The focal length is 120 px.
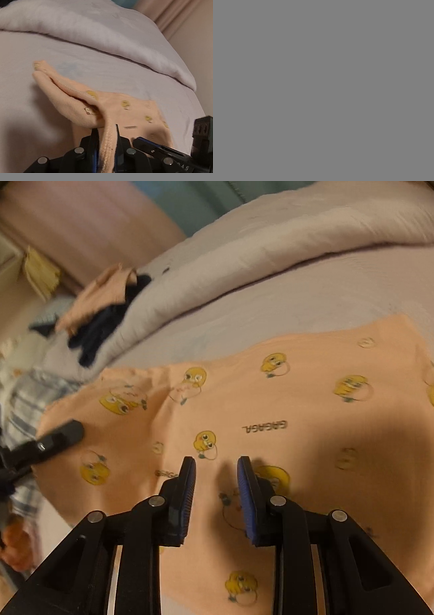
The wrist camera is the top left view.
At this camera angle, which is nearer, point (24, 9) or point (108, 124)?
point (108, 124)

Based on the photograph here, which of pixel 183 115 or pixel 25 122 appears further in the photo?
pixel 183 115

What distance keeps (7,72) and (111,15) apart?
48.8 centimetres

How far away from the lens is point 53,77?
139 mm

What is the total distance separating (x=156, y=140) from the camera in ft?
0.89

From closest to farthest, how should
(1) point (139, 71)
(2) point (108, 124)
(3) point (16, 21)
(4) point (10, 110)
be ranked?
(2) point (108, 124) < (4) point (10, 110) < (3) point (16, 21) < (1) point (139, 71)

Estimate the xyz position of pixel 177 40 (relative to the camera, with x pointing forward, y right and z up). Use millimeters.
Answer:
(1108, 776, 520)

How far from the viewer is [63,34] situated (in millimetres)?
321

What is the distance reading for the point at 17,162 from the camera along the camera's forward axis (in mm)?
114

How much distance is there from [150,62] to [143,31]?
0.793ft

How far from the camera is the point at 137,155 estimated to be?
70 mm

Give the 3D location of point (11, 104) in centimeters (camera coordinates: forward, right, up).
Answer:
(15.8, -16.0, -2.5)

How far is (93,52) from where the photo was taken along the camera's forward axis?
1.215 feet

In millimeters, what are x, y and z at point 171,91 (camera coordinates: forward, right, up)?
(529, 314, -17)

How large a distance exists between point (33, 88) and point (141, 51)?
394mm

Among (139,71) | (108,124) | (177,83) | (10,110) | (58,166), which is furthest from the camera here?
(177,83)

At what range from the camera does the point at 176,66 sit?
1.907 ft

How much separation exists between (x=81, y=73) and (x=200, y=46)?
3.952 feet

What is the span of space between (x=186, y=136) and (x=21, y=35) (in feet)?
2.16

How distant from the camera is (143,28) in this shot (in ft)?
2.10

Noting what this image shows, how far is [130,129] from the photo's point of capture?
254mm

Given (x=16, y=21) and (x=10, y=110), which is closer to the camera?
(x=10, y=110)

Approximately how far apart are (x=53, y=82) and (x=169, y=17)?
1328mm
